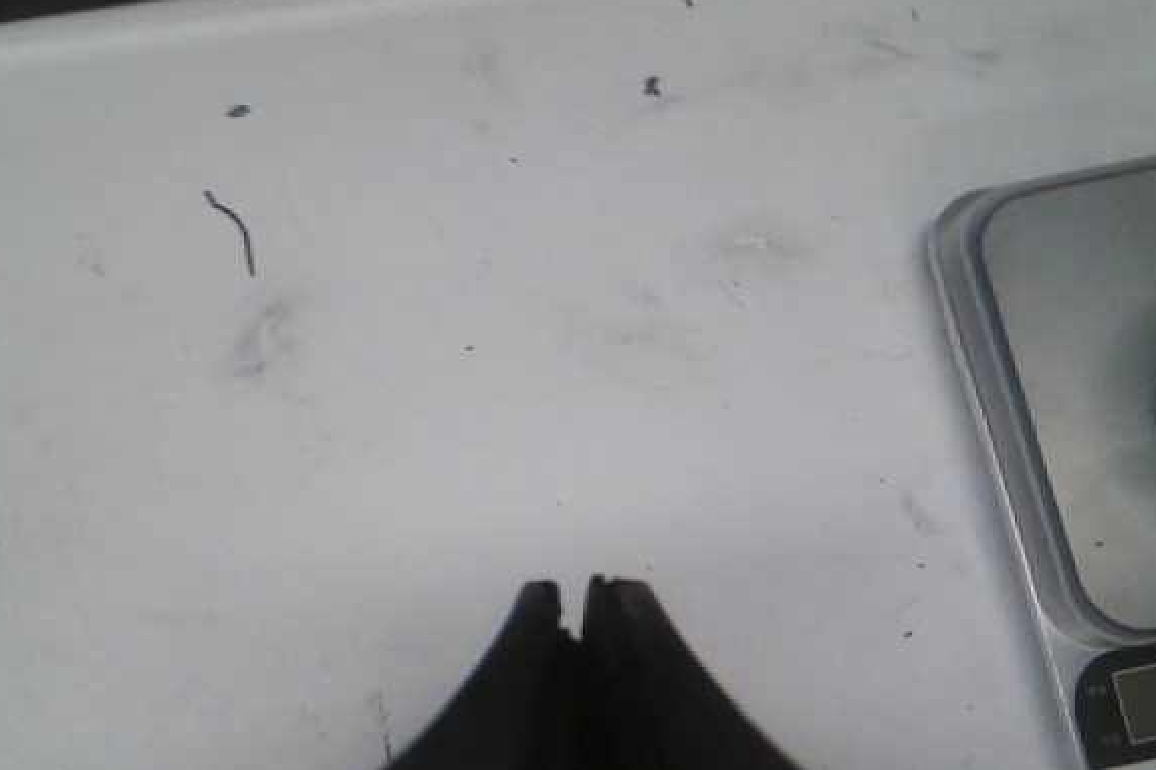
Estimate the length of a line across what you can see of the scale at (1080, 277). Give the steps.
Real span ≈ 18.1 cm
Edges: (1082, 172), (1082, 754)
Apparent span = 754 - 172 = 582 px
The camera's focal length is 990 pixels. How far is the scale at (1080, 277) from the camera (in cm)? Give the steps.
Distance = focal length · real span / apparent span = 990 · 18.1 / 582 = 30.8 cm
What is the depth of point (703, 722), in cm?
8.5
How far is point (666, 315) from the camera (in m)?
0.344
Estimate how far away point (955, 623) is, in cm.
32.6
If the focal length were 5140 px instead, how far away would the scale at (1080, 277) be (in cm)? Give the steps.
Distance = focal length · real span / apparent span = 5140 · 18.1 / 582 = 159.9 cm
